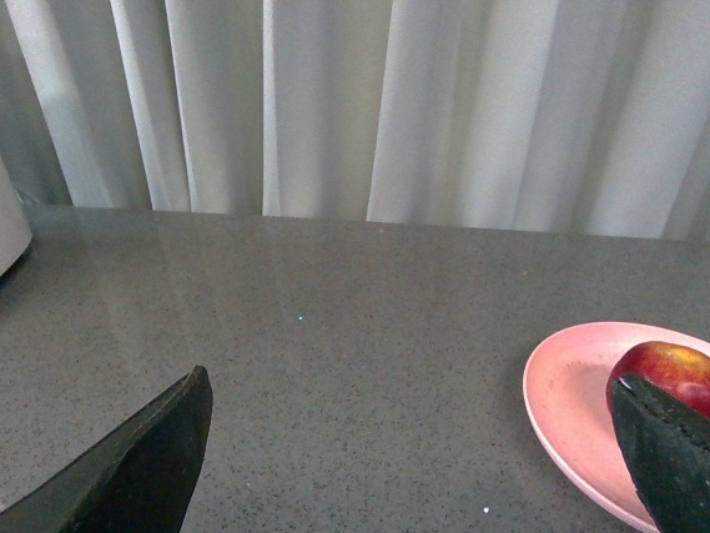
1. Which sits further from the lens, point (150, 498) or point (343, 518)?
Point (343, 518)
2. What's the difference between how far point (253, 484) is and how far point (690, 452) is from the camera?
Roughly 10.9 inches
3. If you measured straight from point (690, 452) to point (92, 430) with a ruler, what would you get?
Roughly 17.0 inches
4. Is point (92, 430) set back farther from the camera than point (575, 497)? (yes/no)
Yes
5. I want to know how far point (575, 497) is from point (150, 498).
Roughly 13.7 inches
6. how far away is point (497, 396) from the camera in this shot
Roughly 16.8 inches
